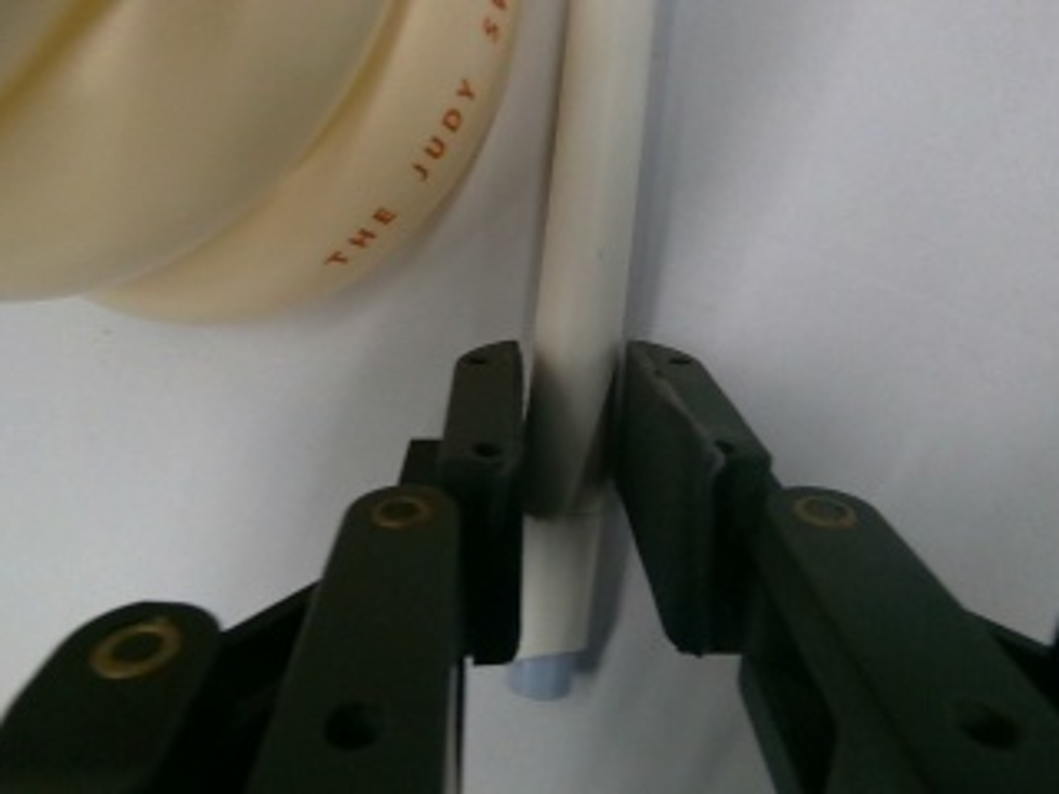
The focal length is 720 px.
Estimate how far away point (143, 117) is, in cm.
6.2
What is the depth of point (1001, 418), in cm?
9.6
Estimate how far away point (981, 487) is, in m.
0.097
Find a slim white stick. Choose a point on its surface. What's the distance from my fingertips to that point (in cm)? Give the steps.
Where the fingertips would meet: pixel (590, 409), depth: about 11.2 cm
Slim white stick: pixel (587, 299), depth: about 9.5 cm
Forward = object depth - fingertip depth = 9.5 - 11.2 = -1.7 cm
Right of the fingertips: about -0.2 cm
Down from the fingertips: about -1.5 cm
Straight-line distance = sqrt(forward^2 + right^2 + down^2) = sqrt((-1.7)^2 + (-0.2)^2 + (-1.5)^2) = 2.3 cm
